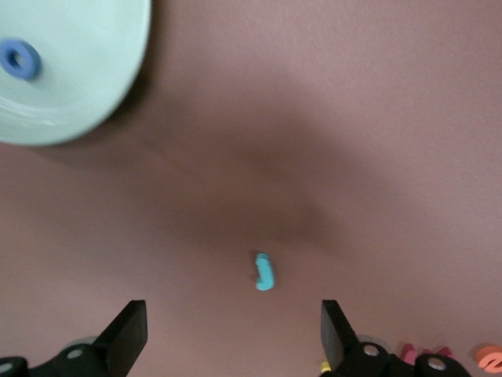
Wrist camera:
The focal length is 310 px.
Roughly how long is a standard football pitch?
About 105 metres
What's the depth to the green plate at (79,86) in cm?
21.0cm
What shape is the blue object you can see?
A ring
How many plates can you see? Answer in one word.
One
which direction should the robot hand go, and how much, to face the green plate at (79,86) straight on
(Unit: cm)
11.1cm left and 13.1cm up
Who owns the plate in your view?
I can't tell who owns the plate from the photo.
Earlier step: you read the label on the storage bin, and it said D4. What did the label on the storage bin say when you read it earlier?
D4
